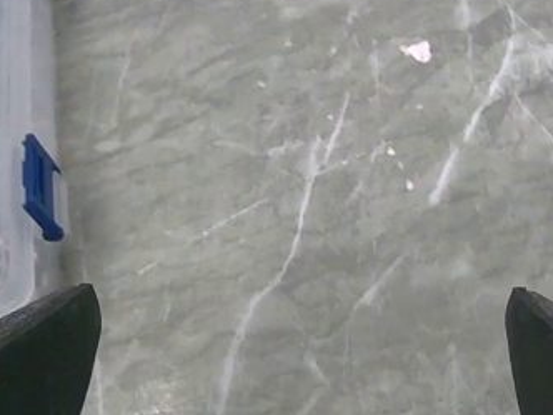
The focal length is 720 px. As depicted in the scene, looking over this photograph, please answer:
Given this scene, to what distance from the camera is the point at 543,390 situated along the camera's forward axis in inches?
4.73

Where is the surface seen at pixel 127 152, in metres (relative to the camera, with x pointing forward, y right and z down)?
(0.278, -0.056, -0.021)

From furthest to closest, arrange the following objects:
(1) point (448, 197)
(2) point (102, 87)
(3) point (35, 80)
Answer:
(2) point (102, 87)
(3) point (35, 80)
(1) point (448, 197)

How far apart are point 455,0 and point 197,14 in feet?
0.355

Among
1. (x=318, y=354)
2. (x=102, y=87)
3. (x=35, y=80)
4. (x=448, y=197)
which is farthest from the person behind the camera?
(x=102, y=87)

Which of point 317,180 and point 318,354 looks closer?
point 318,354

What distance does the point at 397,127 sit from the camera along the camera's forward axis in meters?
0.264

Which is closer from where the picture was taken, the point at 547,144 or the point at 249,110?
the point at 547,144

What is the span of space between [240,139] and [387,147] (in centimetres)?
5.5

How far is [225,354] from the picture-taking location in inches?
9.07

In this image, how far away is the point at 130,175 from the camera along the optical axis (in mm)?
272

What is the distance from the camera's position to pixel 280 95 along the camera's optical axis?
0.920 feet

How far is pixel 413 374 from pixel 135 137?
5.46 inches

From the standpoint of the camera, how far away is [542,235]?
23.3 centimetres

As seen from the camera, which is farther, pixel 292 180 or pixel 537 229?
pixel 292 180

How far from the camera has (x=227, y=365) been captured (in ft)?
0.749

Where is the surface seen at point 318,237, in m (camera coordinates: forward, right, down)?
(0.246, 0.015, 0.010)

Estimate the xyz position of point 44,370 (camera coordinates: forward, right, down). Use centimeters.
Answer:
(12.5, -3.9, 2.8)

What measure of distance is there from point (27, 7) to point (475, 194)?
180mm

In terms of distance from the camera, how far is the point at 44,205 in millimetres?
225

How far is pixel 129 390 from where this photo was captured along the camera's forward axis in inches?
9.02

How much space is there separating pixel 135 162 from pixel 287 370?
0.332 feet

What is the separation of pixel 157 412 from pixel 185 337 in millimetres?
25
